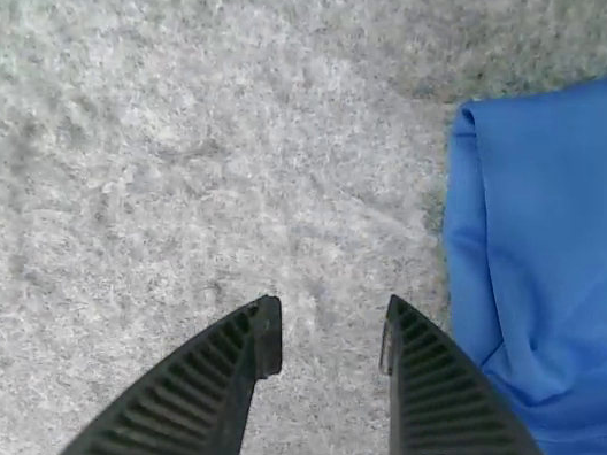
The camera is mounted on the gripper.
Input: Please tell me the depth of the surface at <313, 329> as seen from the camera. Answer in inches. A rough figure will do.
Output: Around 9 in.
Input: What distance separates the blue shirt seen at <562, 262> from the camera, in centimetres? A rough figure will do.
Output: 18 cm, roughly.
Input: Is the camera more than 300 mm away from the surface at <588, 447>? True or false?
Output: false
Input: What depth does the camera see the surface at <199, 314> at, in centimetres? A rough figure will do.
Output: The surface at <199, 314> sits about 22 cm away.
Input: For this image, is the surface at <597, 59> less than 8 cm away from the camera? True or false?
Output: false
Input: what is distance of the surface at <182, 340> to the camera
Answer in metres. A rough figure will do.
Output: I'd estimate 0.23 m.
